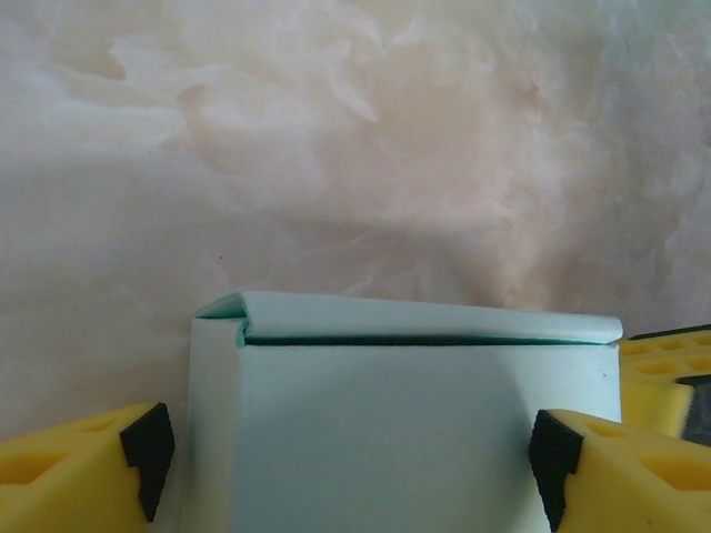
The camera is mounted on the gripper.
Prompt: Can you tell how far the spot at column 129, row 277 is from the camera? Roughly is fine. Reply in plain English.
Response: Seen from the camera, the spot at column 129, row 277 lies at a depth of 0.10 metres.

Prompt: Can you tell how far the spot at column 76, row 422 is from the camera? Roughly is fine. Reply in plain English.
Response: Seen from the camera, the spot at column 76, row 422 lies at a depth of 0.08 metres.

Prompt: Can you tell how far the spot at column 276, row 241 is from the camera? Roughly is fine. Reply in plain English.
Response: Seen from the camera, the spot at column 276, row 241 lies at a depth of 0.11 metres.

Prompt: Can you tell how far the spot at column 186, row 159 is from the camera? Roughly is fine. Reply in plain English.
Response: Seen from the camera, the spot at column 186, row 159 lies at a depth of 0.10 metres.

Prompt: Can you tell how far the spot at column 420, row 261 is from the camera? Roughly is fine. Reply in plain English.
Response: Seen from the camera, the spot at column 420, row 261 lies at a depth of 0.14 metres.

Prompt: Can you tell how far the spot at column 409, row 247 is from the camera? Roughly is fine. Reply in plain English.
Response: Seen from the camera, the spot at column 409, row 247 lies at a depth of 0.14 metres.

